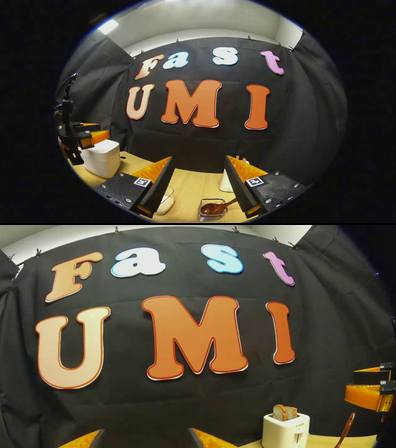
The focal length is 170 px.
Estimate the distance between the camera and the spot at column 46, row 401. 37.8cm
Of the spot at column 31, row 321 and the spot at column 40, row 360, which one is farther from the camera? the spot at column 31, row 321
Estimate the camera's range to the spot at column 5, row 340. 38.2cm
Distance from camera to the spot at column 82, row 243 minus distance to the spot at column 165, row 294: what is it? 11.6cm
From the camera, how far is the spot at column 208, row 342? 50.9cm
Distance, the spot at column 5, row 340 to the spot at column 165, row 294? 73.4cm
